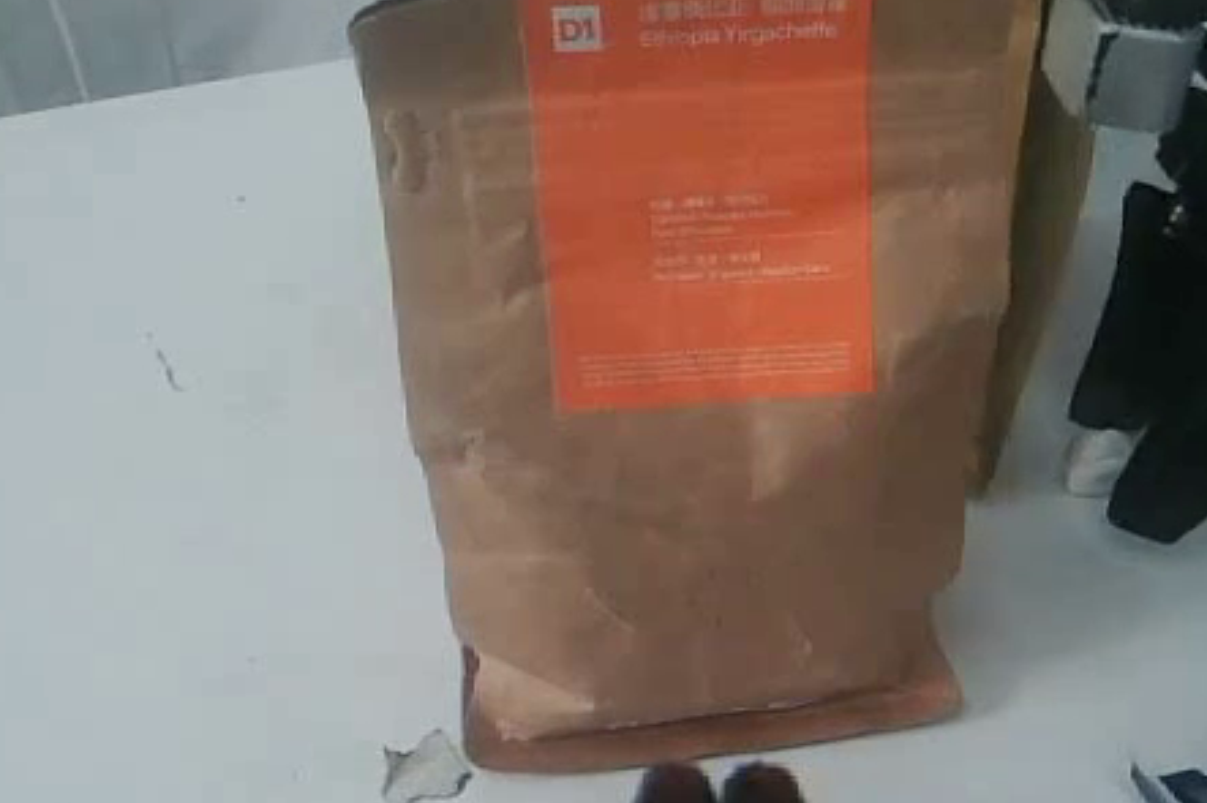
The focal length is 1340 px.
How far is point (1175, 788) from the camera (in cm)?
29.6
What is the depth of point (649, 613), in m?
0.29
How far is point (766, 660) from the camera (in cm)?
30.2
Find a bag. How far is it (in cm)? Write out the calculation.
Location: (698, 197)
Opposite edges: (408, 390), (996, 324)
Size in pixels = √((996 - 408)² + (390 - 324)²) = 592 px
True size ≈ 11.5 cm
Depth = focal length · true size / size in pixels = 1340 · 11.5 / 592 = 26.0 cm
